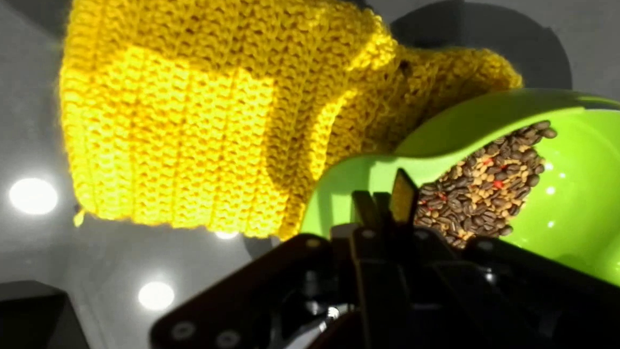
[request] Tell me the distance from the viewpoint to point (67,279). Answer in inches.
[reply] ~11.6 inches.
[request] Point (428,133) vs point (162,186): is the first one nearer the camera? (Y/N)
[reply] Y.
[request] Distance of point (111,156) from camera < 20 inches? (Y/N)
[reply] Y.
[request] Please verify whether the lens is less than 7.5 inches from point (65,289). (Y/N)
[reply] N.
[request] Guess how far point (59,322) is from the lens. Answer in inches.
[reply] ~11.4 inches.
